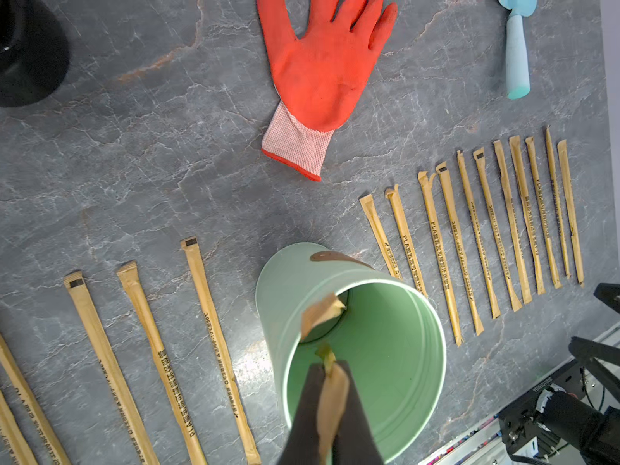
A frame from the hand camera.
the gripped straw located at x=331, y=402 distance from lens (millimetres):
74
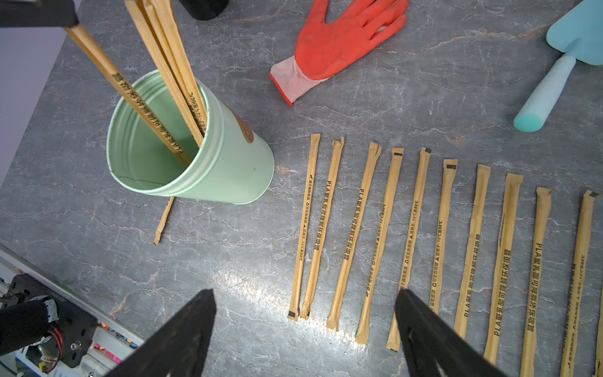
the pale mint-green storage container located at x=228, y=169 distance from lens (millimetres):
208
